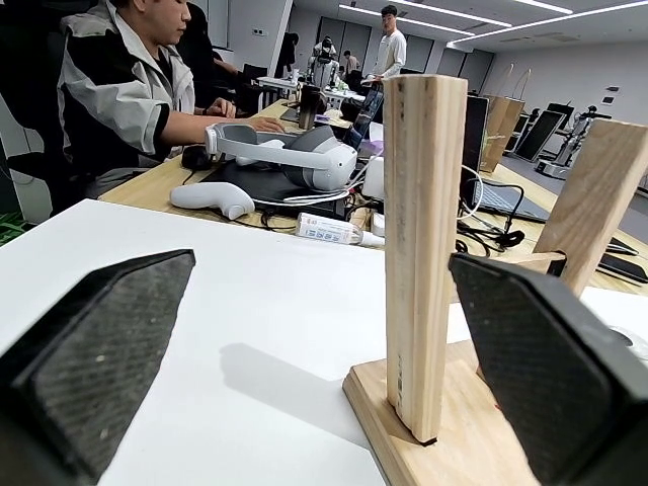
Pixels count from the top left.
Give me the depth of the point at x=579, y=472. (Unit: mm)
50 millimetres
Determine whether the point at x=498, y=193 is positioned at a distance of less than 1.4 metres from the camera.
yes
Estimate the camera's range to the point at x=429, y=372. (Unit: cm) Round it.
18 centimetres
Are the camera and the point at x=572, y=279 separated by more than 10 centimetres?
yes
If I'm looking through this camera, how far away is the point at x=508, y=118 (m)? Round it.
1.13 metres
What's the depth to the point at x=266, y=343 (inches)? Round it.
11 inches
